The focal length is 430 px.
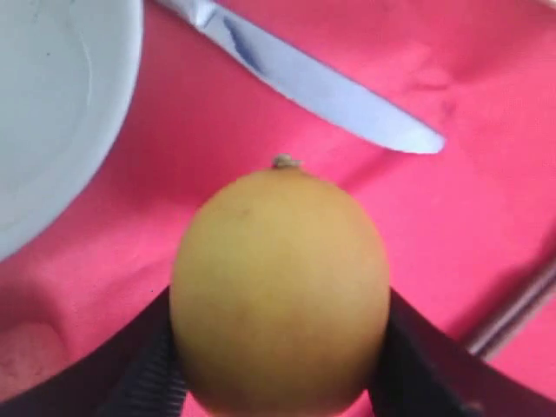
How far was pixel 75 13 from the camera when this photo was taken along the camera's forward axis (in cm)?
14.7

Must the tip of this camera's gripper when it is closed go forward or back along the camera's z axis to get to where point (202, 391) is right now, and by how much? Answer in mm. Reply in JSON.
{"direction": "back", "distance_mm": 33}

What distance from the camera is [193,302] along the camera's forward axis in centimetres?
8.6

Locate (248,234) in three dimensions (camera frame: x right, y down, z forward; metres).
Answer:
(-0.005, 0.009, 0.085)

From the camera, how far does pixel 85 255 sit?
151 mm

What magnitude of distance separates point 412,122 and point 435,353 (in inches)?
3.98

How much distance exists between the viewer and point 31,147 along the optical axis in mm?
147

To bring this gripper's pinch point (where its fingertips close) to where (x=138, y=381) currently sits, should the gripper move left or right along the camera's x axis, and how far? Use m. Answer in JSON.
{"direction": "left", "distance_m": 0.023}

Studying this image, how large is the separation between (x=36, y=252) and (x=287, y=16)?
123 mm

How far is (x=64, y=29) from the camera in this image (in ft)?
0.488

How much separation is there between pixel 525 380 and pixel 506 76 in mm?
116

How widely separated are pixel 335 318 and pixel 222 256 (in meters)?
0.025

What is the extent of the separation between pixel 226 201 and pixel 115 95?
40 mm

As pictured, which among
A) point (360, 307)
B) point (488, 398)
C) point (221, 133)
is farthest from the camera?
point (221, 133)

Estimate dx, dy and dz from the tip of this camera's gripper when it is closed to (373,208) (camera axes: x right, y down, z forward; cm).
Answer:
(3.7, -2.6, 4.1)

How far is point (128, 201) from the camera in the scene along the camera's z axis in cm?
15.3

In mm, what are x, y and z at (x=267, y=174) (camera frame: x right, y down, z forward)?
(-2, -4, 99)

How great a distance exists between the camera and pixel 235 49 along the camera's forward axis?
0.157 meters

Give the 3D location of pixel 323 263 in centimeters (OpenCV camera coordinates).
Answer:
(0.9, 1.4, 8.4)

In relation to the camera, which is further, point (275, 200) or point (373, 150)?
point (373, 150)

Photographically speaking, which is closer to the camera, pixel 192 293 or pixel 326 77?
pixel 192 293

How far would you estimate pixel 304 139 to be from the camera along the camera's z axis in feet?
0.523

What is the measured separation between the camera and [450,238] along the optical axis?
163 mm

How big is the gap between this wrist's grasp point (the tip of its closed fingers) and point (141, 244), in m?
0.059

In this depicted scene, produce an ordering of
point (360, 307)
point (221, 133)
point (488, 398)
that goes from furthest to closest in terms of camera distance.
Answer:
point (221, 133) → point (360, 307) → point (488, 398)

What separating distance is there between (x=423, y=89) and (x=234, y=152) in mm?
75

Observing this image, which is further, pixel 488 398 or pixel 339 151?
pixel 339 151
